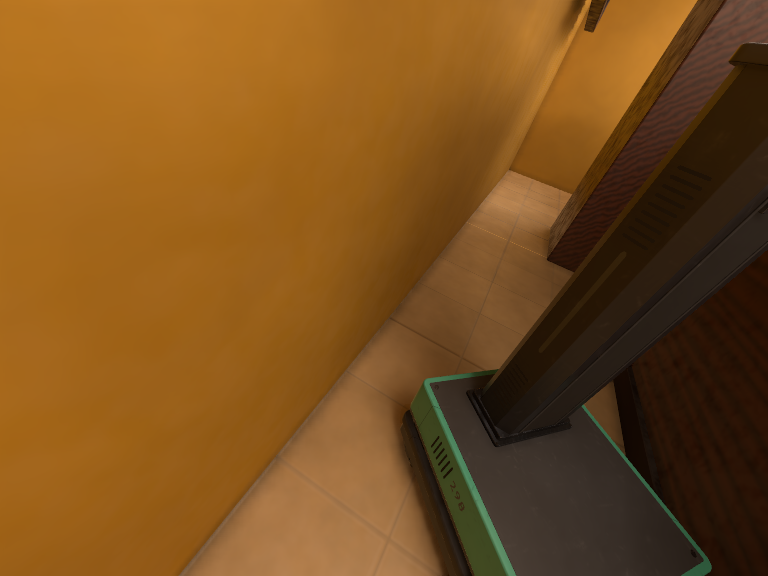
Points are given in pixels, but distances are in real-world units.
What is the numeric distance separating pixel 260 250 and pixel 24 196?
0.180m

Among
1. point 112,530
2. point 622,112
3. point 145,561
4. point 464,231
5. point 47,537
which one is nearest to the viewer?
point 47,537

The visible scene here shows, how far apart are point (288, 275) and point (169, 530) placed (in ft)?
1.304

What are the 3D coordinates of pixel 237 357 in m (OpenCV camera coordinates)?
(-0.179, 0.085, 0.380)

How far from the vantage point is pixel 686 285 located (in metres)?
0.401

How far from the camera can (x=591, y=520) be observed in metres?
0.546

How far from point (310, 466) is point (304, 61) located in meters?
0.768

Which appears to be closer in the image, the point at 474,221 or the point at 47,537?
the point at 47,537

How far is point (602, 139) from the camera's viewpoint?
3.140 m

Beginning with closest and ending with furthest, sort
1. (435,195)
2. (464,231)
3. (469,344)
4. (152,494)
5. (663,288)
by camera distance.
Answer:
(152,494) < (663,288) < (435,195) < (469,344) < (464,231)

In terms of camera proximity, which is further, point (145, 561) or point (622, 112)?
point (622, 112)

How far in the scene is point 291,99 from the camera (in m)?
0.266

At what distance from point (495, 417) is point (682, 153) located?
50.3cm

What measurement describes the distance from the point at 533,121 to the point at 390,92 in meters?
3.652

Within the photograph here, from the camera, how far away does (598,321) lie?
0.437 metres

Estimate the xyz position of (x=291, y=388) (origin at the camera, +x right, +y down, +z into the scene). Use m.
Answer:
(-0.178, 0.194, 0.601)

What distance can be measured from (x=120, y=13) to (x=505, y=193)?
10.051 feet

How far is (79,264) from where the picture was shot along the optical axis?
0.183 metres

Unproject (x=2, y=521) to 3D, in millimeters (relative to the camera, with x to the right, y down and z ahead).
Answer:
(-263, 161, 215)

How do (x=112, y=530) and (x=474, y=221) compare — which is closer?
(x=112, y=530)

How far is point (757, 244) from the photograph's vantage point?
1.257 ft

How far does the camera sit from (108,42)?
0.150 meters

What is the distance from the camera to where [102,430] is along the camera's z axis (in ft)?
0.831
